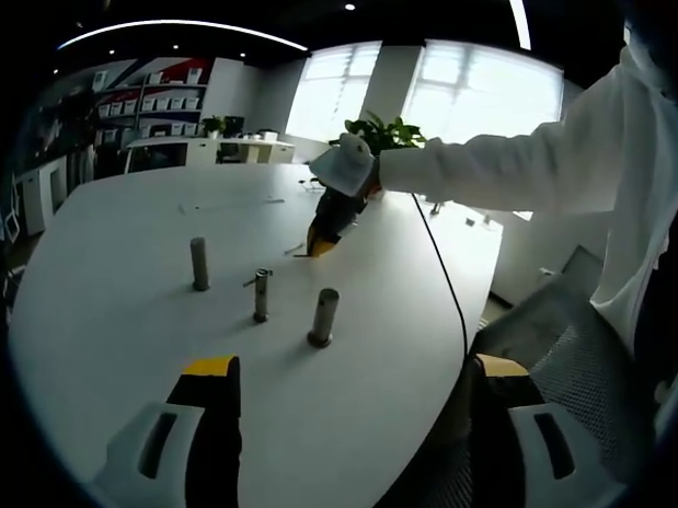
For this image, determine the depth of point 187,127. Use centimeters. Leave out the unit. 365.4
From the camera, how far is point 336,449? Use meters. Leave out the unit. 0.138
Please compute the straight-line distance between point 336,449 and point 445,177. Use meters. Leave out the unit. 0.322
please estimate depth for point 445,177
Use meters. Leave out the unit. 0.270
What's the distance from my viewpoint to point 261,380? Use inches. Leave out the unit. 7.1
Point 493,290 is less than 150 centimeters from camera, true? nope
